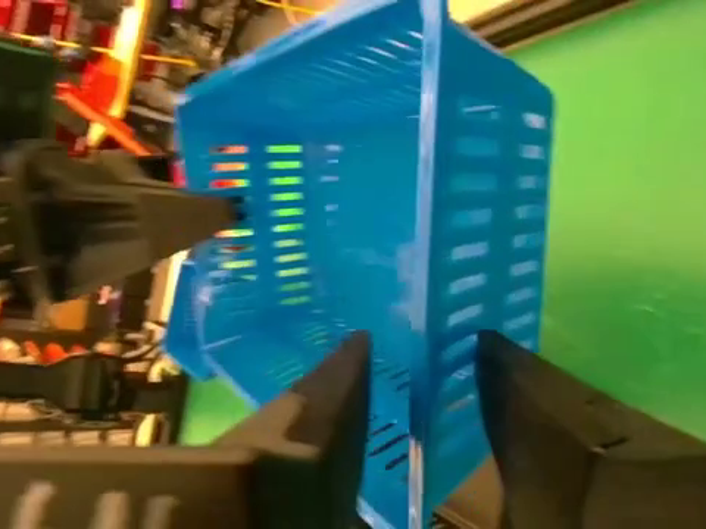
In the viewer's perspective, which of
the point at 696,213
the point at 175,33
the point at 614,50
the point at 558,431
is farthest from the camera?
the point at 175,33

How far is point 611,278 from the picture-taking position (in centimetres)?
23.8

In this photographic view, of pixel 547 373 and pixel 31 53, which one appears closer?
pixel 547 373

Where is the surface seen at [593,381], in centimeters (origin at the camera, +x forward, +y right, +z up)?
(23.5, 12.2, -5.9)

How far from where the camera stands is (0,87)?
0.674ft

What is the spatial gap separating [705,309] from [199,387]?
57.7cm

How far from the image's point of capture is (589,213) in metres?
0.254

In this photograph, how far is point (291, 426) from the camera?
0.062m

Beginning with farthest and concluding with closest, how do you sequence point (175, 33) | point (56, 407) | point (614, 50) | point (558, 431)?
point (175, 33) > point (56, 407) > point (614, 50) > point (558, 431)

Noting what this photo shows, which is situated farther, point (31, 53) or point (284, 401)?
point (31, 53)

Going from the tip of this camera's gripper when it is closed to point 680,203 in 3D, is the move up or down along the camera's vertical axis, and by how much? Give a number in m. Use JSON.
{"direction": "up", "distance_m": 0.048}

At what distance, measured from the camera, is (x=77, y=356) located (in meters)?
0.603

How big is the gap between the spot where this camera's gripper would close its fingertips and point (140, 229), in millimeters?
138

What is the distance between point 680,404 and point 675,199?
9.6 centimetres

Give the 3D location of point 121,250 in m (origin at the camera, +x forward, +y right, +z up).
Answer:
(0.199, -0.095, 0.006)

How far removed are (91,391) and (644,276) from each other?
1.979 feet

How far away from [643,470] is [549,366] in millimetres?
35

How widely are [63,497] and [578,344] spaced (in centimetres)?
25.2

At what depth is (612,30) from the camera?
264 mm

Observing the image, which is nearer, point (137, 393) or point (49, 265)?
point (49, 265)

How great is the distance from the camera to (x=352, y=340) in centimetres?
9.9

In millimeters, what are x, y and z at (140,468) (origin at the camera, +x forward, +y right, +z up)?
(35, -16, -15)

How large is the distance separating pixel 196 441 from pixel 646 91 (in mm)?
594

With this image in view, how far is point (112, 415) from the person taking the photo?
2.017 feet

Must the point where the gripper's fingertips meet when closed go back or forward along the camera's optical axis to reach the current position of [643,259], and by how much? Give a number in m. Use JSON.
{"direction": "forward", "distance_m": 0.119}

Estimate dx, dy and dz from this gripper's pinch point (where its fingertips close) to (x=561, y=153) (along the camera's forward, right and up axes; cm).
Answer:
(16.8, 10.7, 8.5)

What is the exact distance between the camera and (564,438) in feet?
0.208
